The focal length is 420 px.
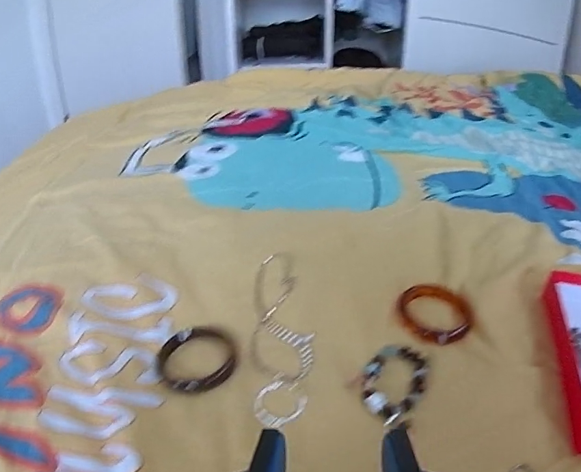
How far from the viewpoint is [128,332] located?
1.273 ft

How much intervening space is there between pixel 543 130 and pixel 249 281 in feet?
2.863

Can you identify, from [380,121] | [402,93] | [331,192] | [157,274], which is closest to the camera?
[157,274]

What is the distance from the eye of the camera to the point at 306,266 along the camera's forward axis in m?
0.459

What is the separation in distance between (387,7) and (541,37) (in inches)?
26.93

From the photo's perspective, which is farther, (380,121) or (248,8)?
(248,8)

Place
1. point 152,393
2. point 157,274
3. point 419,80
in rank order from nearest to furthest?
point 152,393 → point 157,274 → point 419,80

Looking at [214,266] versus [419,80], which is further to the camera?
[419,80]

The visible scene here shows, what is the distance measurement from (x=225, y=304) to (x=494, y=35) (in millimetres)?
1655

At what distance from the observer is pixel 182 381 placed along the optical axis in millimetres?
336

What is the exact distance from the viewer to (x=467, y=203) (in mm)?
568

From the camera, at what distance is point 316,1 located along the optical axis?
1.688 metres

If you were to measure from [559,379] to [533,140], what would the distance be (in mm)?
664

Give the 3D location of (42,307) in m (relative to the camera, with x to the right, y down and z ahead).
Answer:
(-0.293, 0.066, 0.426)

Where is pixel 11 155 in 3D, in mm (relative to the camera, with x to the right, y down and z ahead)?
(-1436, -502, 1813)

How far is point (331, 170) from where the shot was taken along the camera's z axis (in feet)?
2.180

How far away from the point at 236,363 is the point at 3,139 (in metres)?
2.074

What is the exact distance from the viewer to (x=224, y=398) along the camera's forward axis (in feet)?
1.065

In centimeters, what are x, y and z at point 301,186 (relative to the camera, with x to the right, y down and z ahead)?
(1.6, -7.3, 61.6)

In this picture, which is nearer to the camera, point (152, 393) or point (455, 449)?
point (455, 449)

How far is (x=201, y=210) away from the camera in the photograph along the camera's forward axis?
573mm

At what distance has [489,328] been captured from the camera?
0.374 meters

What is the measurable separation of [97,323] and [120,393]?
0.336 ft
